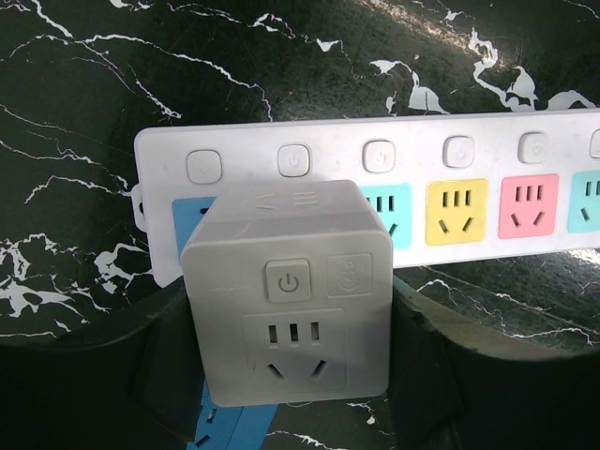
The distance from the camera to the white cube adapter at (291,291) is 10.2 cm.
Measured point to point, the spot at (50,188) and the white cube adapter at (291,291) are 16.1 cm apart.
The camera is separated from the spot at (50,188) by 19.0 cm.
The estimated distance from the spot at (93,330) to the spot at (112,85) is 14.9 cm.
Relative to the camera, the spot at (119,376) sits at a depth of 6.3 cm.
Relative to the camera, the spot at (88,50) sits at a depth of 17.9 cm.
The estimated depth of the spot at (573,49) from the camera is 21.1 cm.
